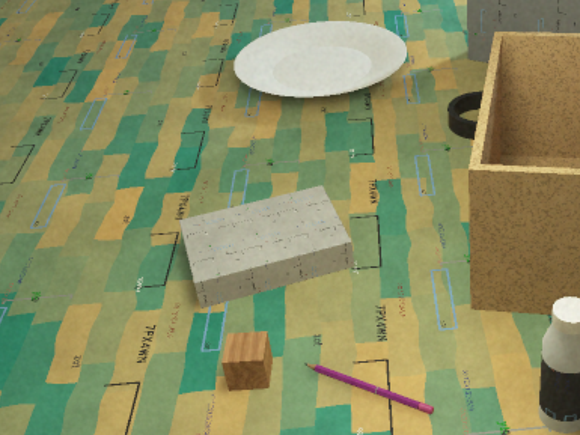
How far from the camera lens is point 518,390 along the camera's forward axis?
742 mm

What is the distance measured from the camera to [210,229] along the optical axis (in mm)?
949

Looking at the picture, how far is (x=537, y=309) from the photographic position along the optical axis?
31.99 inches

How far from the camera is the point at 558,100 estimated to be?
3.226 ft

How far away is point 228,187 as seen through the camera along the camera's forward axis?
108.0 cm

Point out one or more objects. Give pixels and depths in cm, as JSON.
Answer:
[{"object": "cube", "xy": [247, 360], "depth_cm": 77.5}, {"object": "pencil", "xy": [372, 389], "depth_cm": 76.4}]

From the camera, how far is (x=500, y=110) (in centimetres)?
100.6
